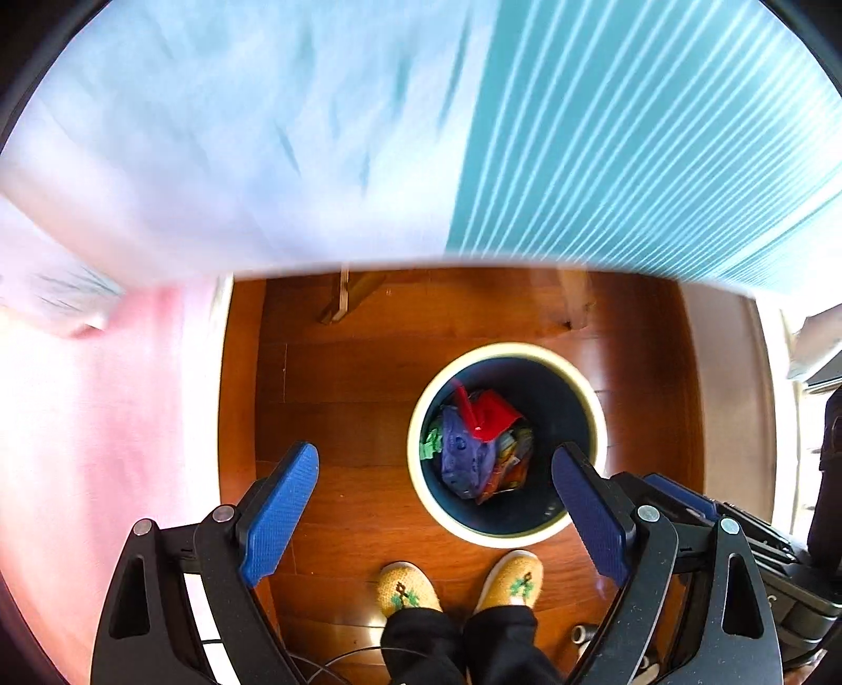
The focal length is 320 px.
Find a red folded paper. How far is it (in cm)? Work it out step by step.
Pixel: (492, 417)
Edges: (464, 424), (495, 391)
Apparent size = √((495 − 464)² + (424 − 391)²) = 45 px
Real size ≈ 7.0 cm
Distance = focal length × real size ÷ apparent size = 320 × 7.0 ÷ 45 = 49.8 cm
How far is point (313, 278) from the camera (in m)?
0.620
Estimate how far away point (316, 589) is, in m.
0.501
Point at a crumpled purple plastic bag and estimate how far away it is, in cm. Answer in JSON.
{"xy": [466, 461], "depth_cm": 47.2}
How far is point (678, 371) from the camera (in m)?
0.632
